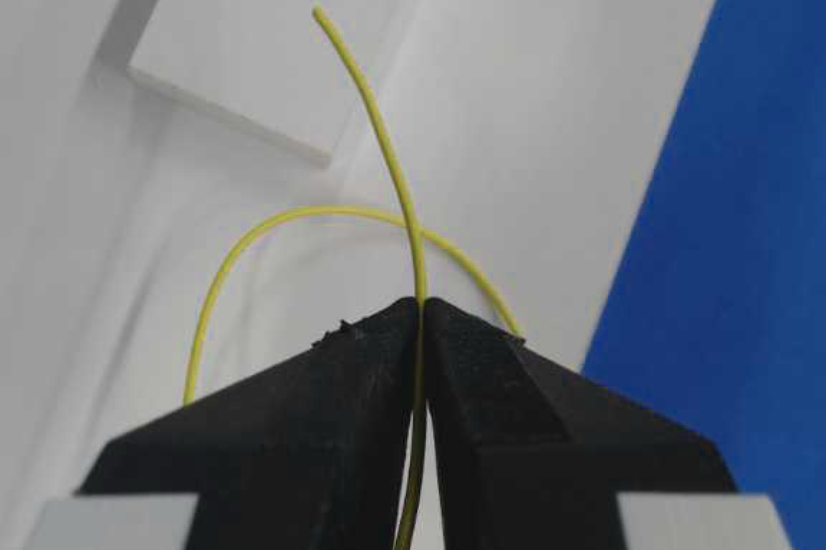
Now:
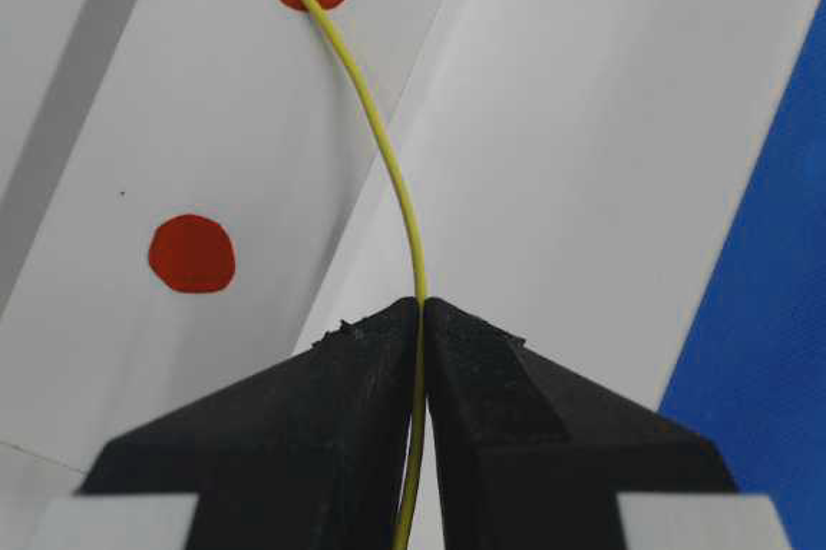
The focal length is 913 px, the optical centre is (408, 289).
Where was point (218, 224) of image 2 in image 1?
out of view
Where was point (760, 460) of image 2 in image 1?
[749, 179]
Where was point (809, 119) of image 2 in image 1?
out of view
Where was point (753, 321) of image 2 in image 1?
[737, 66]
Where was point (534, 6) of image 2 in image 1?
out of view
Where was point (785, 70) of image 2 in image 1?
out of view
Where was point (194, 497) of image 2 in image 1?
on the gripper
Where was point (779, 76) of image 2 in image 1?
out of view
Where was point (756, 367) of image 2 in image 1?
[741, 103]
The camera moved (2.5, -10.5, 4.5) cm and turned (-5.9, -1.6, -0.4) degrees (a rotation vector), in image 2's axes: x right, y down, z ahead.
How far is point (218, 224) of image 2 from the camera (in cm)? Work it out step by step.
Match in image 1: out of view, so can't triangulate
Depth ≈ 18.0 cm
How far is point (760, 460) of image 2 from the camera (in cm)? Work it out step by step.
Match in image 1: (749, 179)
Lens distortion: small
Corrected for the turn = (749, 179) rotated by (5.9, 1.6, 0.4) degrees = (786, 83)
Shift in y = 83 − 460 = -377 px
Pixels from centre = 83 − 289 = -206 px
Depth = (focal length × move down − pixels from centre × move ahead) ÷ shift = (913 × (-10.5) − (-206) × 4.5) ÷ (-377) = (-9586.5 − (-927)) ÷ (-377) = -8659.5 ÷ (-377) = 23.0 cm
